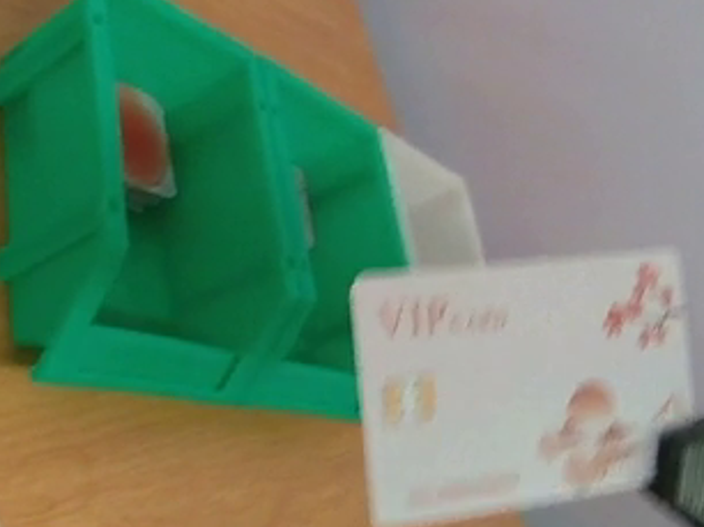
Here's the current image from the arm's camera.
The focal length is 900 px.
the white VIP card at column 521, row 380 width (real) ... 53 mm
